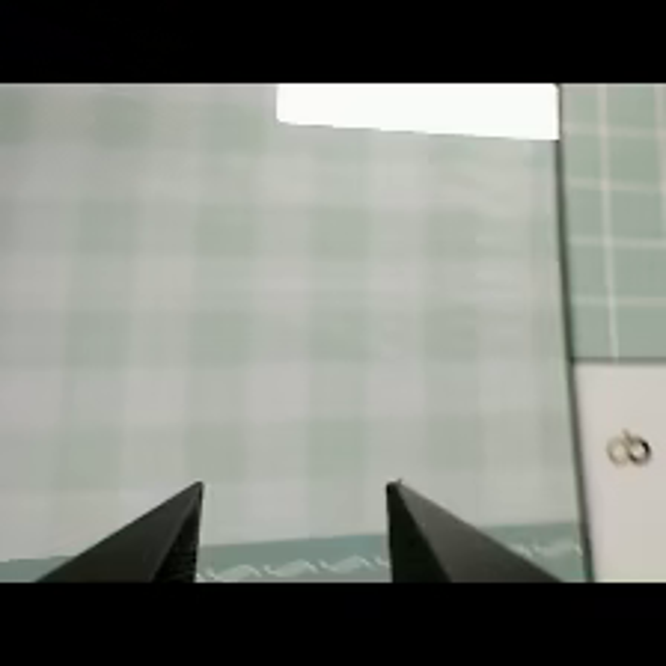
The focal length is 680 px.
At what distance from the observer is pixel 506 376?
0.479 meters

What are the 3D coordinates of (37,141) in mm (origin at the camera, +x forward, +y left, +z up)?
(470, 173, 158)

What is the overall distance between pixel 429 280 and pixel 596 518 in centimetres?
19.9

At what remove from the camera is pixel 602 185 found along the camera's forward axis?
0.525 meters

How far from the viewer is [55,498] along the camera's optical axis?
0.420 meters

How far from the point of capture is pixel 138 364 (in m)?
0.445

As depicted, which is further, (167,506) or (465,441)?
(465,441)

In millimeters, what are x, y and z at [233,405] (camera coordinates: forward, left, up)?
(447, 37, -23)

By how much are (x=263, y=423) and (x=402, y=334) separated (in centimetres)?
11.7

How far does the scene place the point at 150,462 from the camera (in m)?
0.431

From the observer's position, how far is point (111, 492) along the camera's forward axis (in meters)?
0.425

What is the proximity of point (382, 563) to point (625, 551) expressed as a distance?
0.560 feet

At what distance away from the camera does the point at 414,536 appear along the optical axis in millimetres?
168

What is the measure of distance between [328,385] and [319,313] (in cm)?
5.1

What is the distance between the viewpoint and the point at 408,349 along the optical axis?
0.473m

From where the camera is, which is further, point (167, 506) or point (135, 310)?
point (135, 310)

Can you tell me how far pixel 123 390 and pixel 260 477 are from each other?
104 millimetres

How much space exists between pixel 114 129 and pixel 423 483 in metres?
0.324

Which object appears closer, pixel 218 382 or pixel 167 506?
pixel 167 506

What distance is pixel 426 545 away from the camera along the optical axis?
0.158 meters

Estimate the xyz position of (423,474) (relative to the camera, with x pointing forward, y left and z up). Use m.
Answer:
(0.452, -0.089, -0.069)
